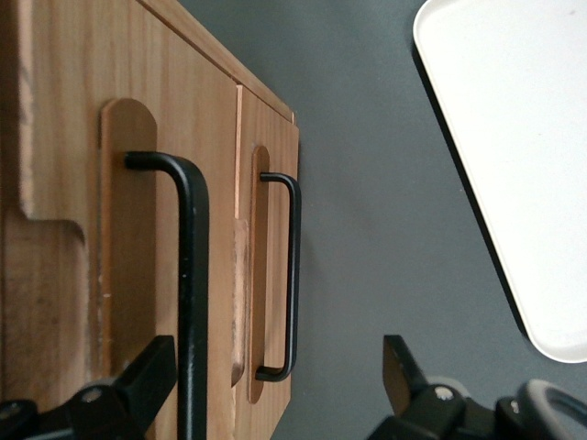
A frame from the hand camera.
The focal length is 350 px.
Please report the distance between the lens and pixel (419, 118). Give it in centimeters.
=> 37.2 cm
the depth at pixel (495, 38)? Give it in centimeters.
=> 34.7 cm
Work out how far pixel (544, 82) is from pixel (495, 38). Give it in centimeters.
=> 6.4 cm
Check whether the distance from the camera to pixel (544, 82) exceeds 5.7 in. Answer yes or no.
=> yes
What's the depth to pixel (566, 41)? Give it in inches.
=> 13.1 in
